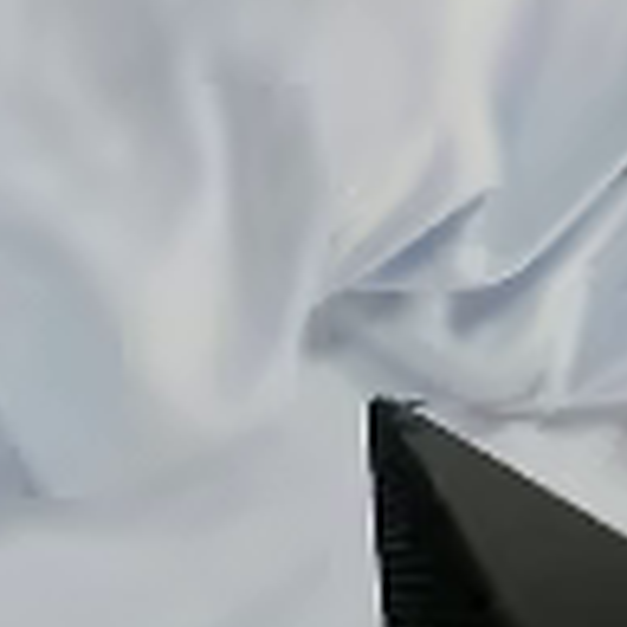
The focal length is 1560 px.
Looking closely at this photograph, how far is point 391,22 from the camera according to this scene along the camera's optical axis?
0.323 m

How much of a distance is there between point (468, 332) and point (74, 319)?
0.105 m

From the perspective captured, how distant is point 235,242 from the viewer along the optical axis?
0.313m

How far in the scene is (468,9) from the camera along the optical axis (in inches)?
13.23

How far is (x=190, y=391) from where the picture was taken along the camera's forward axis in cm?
31.4

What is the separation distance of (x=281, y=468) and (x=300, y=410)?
0.013m

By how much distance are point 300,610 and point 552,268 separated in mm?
100

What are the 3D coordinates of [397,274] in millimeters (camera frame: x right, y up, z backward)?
(18, 9, -341)

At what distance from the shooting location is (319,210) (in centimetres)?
32.1

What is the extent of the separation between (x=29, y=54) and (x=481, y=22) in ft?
0.367

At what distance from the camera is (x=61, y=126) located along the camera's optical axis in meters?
0.281

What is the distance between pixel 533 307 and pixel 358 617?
0.083m

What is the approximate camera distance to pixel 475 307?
0.360 m

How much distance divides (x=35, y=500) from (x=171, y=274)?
0.051m

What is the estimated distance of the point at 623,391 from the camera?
1.314ft

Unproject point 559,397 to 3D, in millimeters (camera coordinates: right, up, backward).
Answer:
(59, -20, -385)

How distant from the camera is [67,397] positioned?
0.972 ft

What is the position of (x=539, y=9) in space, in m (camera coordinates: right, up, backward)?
(0.051, 0.069, -0.354)
